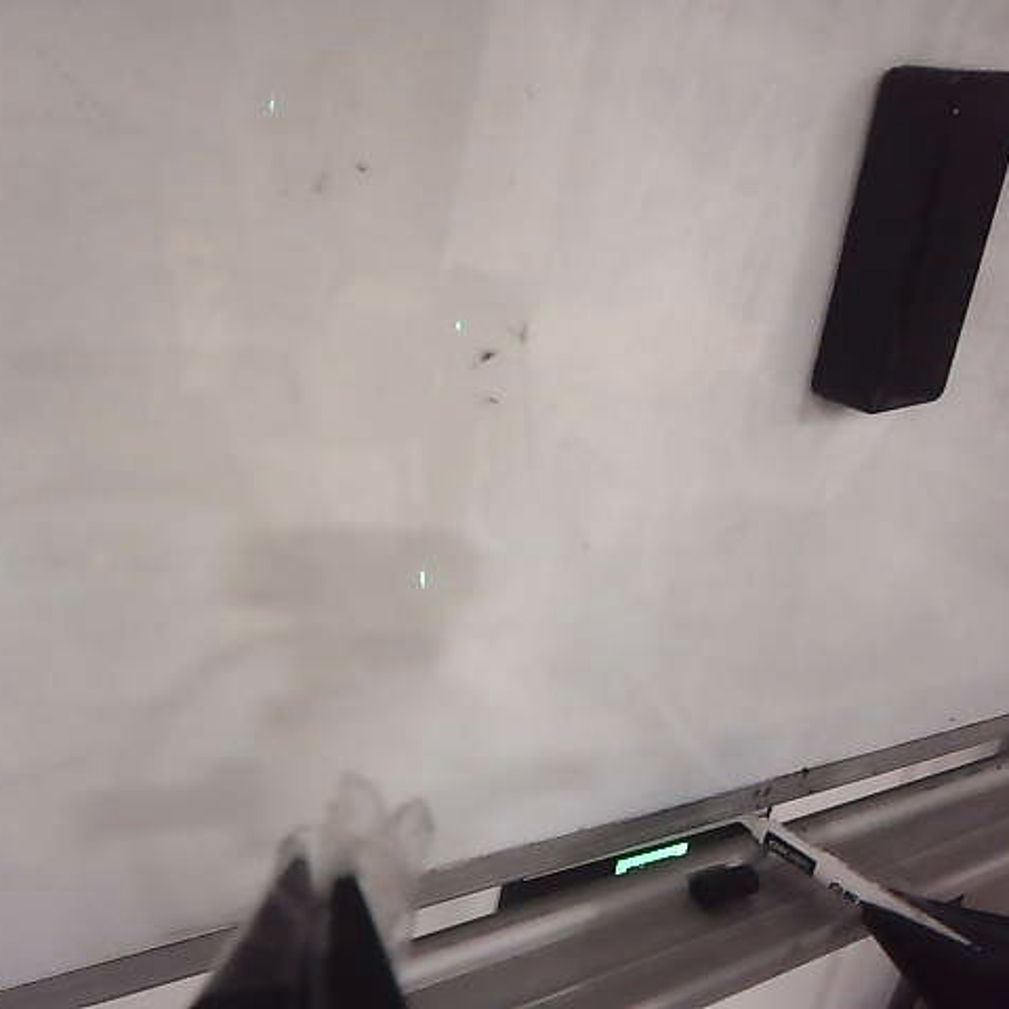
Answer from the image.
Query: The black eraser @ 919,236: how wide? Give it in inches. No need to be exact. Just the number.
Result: 2
